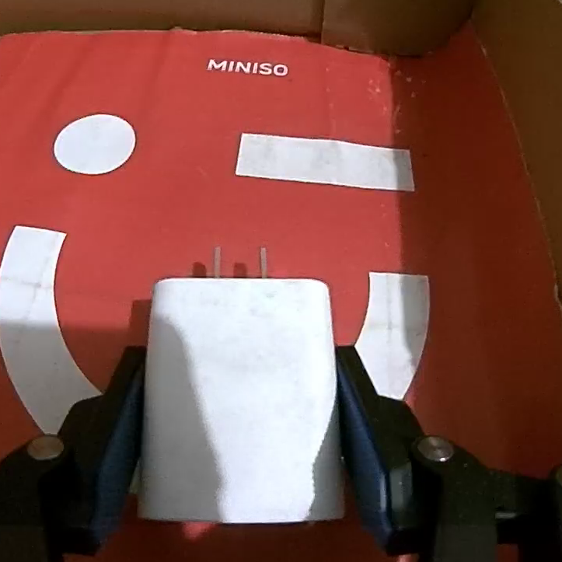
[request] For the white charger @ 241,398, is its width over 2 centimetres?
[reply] yes
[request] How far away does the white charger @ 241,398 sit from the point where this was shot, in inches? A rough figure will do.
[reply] 4 inches
